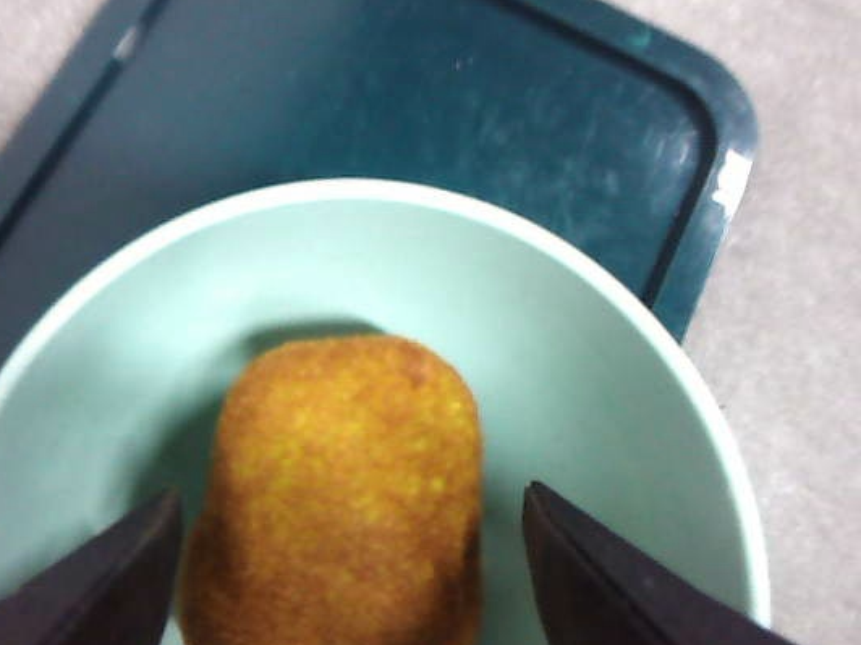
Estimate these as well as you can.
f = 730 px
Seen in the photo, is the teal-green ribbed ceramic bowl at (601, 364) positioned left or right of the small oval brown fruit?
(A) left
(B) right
(B)
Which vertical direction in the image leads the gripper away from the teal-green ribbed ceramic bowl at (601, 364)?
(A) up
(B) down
(B)
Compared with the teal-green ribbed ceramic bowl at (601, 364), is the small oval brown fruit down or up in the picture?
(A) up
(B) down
(B)
